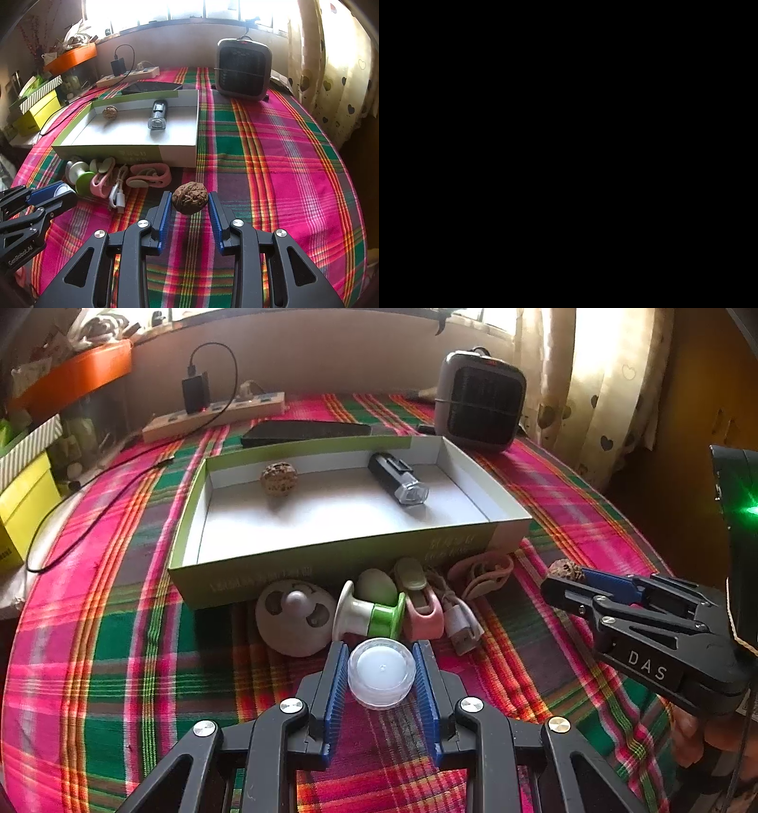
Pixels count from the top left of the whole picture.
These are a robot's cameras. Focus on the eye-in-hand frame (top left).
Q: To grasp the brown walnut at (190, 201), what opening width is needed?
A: That'd be about 30 mm.
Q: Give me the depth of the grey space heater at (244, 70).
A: Maybe 231 mm.
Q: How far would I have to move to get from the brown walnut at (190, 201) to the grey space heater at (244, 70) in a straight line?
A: Somewhere around 263 mm.
